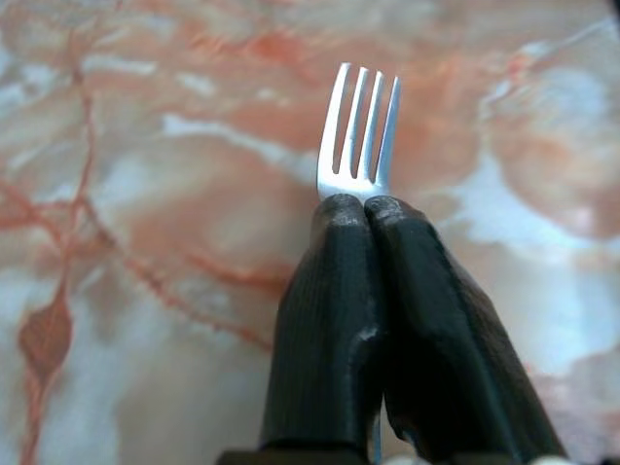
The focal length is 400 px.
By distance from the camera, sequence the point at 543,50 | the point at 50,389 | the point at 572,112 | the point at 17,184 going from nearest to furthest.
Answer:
the point at 50,389 → the point at 17,184 → the point at 572,112 → the point at 543,50

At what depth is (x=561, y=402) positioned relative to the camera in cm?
9.8

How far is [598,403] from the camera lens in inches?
3.85

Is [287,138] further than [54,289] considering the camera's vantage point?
Yes

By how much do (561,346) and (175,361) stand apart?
0.337ft

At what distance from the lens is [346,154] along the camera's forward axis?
14.4cm

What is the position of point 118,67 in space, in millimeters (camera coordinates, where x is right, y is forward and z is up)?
(-89, 183, 77)

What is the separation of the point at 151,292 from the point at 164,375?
0.026 metres

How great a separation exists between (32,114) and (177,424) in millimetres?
144

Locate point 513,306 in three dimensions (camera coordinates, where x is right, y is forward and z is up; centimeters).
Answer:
(5.8, 11.3, -2.1)

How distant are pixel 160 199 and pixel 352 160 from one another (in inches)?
2.73

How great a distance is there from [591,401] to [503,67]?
0.147m

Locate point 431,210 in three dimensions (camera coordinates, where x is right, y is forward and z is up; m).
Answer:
(0.041, 0.132, 0.007)

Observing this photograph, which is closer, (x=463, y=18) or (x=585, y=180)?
(x=585, y=180)

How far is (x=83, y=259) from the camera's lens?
0.404ft

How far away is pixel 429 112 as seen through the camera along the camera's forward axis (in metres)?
0.163

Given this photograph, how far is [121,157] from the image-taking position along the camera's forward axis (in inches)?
5.87

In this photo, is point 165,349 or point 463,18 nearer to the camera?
point 165,349

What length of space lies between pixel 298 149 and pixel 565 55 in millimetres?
143

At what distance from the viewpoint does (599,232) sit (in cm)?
12.8

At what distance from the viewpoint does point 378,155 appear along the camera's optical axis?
14.9cm

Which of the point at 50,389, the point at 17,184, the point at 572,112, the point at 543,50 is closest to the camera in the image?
the point at 50,389

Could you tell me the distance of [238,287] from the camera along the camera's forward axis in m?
0.117
